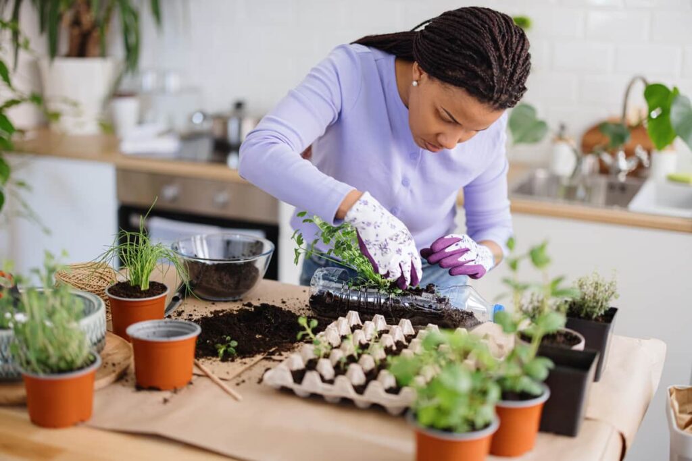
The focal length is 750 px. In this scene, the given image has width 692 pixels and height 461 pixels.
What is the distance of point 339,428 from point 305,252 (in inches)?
24.0

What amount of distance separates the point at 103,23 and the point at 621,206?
2357 mm

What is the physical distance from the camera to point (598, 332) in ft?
3.94

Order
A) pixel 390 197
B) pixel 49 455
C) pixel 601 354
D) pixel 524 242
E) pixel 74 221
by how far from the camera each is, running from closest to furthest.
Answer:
pixel 49 455
pixel 601 354
pixel 390 197
pixel 524 242
pixel 74 221

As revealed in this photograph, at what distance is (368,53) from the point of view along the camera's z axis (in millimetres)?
1668

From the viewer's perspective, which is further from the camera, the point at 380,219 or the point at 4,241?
the point at 4,241

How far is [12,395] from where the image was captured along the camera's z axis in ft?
3.56

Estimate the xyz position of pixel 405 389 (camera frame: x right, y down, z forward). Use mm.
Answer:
(85, 230, 1078)

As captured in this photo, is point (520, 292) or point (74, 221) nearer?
point (520, 292)

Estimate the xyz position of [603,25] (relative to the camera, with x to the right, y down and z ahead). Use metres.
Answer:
(0.95, -0.76, 2.74)

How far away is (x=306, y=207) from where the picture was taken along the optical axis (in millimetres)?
1425

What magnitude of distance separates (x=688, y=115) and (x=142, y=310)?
5.27 feet

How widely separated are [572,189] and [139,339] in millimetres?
2078

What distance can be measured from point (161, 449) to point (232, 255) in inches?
25.2

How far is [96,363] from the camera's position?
41.2 inches

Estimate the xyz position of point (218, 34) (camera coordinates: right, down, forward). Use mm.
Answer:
(-575, -888, 3369)

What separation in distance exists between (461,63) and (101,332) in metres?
0.78

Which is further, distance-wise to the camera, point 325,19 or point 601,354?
point 325,19

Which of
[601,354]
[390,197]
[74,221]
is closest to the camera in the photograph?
[601,354]

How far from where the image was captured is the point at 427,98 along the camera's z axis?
57.9 inches

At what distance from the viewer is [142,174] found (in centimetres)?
292

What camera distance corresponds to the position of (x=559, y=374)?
1034 mm

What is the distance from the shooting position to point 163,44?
11.4ft
